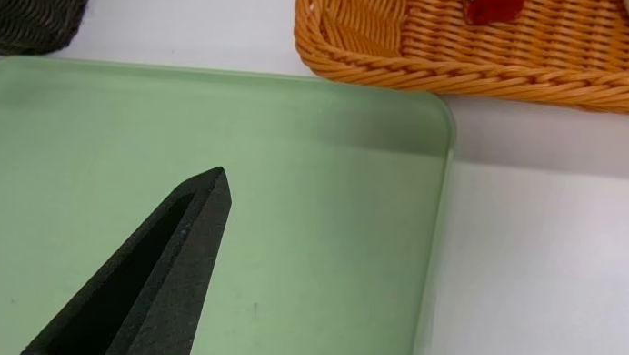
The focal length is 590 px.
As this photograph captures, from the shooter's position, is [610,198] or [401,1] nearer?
[610,198]

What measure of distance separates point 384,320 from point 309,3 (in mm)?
185

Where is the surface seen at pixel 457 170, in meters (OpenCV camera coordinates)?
(0.090, -0.004, 0.361)

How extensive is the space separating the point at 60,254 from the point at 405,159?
25.2 centimetres

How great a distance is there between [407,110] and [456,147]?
4.1 centimetres

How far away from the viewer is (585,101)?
0.864 ft

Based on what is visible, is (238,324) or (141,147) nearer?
(238,324)

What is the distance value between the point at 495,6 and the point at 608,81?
110 mm

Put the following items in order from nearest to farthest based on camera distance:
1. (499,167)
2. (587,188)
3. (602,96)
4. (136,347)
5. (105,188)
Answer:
(136,347), (602,96), (587,188), (499,167), (105,188)

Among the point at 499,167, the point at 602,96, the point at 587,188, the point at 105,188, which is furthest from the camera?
the point at 105,188

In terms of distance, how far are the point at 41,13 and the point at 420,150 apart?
295mm

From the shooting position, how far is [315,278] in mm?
367

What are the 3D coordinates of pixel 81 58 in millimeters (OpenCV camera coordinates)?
(-179, -92, 497)

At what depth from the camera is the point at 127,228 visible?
427 mm

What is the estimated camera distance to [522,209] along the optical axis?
33.9 centimetres

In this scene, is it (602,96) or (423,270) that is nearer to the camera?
(602,96)

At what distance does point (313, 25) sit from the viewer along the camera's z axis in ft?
1.064

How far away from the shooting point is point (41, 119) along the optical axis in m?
0.487

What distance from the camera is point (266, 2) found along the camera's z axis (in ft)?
1.494

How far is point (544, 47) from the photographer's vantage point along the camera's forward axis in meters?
0.354

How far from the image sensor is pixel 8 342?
0.430 m

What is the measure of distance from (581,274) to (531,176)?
2.59 inches

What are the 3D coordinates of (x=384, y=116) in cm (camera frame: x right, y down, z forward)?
(4.7, -3.9, 38.7)
